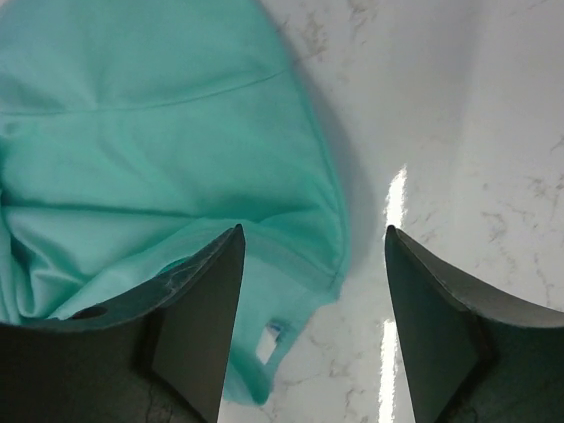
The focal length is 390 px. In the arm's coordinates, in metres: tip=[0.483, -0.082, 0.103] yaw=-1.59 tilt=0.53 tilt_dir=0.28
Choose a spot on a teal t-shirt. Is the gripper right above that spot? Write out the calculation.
Teal t-shirt: pixel (158, 127)
Going straight down, the gripper lands at: (339, 168)
Offset right in the picture ~ -0.114 m
Offset up in the picture ~ 0.020 m
Picture right, in the arm's axes = (cos(yaw), sin(yaw)) = (cos(-1.59), sin(-1.59)) = (-0.019, -1.000)
Picture up, in the arm's axes = (-sin(yaw), cos(yaw)) = (1.000, -0.019)
Move = offset right * picture right + offset up * picture up = -0.114 * (-0.019, -1.000) + 0.020 * (1.000, -0.019) = (0.022, 0.114) m
New position = tip + move = (0.483, -0.082) + (0.022, 0.114) = (0.505, 0.032) m
Distance to move = sqrt(0.022**2 + 0.114**2) = 0.116 m
Lined up (within 0.02 m)? 0.116 >= 0.02, so no
